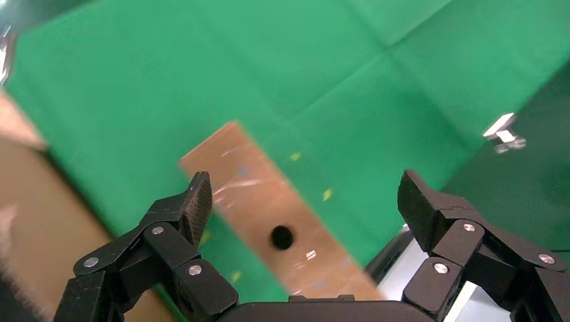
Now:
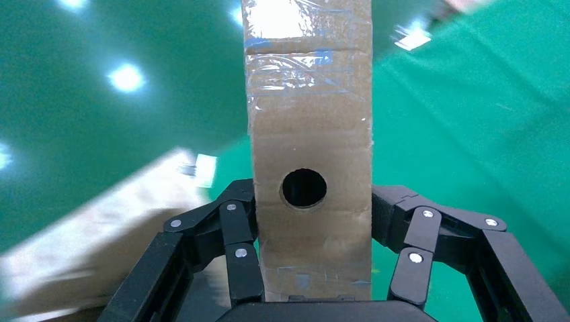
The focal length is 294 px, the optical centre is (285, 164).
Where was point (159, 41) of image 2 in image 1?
out of view
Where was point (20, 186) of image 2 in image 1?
out of view
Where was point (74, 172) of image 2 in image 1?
out of view
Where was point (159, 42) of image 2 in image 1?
out of view
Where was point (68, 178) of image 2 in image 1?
out of view
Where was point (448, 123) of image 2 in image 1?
out of view
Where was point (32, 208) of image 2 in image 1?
out of view
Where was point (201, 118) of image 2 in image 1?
out of view
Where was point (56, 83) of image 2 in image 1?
out of view
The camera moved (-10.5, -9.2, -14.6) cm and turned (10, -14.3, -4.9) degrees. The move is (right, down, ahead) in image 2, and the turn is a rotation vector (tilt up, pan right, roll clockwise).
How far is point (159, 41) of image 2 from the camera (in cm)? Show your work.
Same point in image 1: out of view, so can't triangulate
Estimated depth ≈ 66.8 cm
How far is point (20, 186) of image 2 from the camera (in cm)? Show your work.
Same point in image 1: out of view, so can't triangulate
Estimated depth ≈ 56.9 cm
